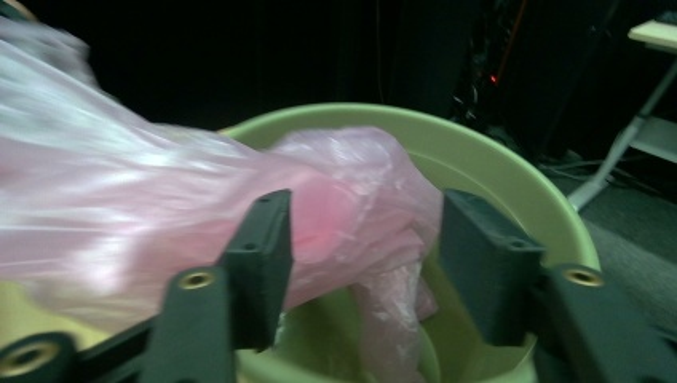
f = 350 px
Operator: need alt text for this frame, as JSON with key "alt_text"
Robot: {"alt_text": "Wrist camera view of a pink plastic bag hanging into a round green bucket, between two black gripper fingers"}
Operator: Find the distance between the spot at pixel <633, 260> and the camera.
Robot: 133.9 cm
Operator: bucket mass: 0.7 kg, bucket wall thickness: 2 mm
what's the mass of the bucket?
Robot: 0.7 kg
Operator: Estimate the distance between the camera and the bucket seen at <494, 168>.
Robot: 23.9 cm
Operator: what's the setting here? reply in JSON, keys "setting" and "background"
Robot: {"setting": "indoors", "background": "dark, with a small red light, cables on the floor and part of a table at the right"}
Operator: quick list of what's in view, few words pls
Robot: pink plastic bag, green bucket, black gripper fingers, part of a table
